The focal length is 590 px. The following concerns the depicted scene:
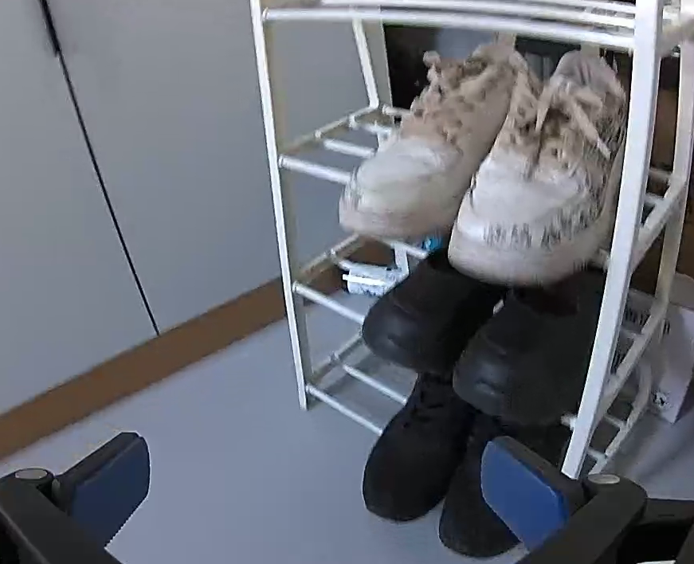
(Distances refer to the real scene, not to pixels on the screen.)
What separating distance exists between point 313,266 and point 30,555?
28.78 inches

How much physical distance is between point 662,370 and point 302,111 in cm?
64.6

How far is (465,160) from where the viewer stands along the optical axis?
485 millimetres

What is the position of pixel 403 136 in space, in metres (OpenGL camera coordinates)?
(0.049, 0.125, -0.497)

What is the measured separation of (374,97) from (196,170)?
0.274 m

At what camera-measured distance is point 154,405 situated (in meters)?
0.903

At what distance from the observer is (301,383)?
84.7 cm

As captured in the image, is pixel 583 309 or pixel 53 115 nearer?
pixel 583 309

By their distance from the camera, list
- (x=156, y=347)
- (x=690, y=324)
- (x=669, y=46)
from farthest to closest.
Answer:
(x=156, y=347), (x=690, y=324), (x=669, y=46)

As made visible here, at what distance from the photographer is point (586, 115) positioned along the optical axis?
0.432 meters

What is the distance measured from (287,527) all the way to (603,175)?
55.1 centimetres

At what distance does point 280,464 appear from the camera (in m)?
0.783

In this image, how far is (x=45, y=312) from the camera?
0.775m

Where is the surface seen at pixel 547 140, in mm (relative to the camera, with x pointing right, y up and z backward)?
(161, 113, -443)

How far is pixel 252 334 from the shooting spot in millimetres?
1019

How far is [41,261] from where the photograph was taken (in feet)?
2.427

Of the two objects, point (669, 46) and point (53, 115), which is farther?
point (53, 115)

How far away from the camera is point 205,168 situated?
831mm

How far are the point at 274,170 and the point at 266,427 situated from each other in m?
0.383

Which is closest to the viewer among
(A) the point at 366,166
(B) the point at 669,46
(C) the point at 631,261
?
(B) the point at 669,46

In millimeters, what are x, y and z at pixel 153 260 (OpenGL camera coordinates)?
(-288, 34, -847)

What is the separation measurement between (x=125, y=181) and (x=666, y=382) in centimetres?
79.6

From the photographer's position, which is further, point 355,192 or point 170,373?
point 170,373
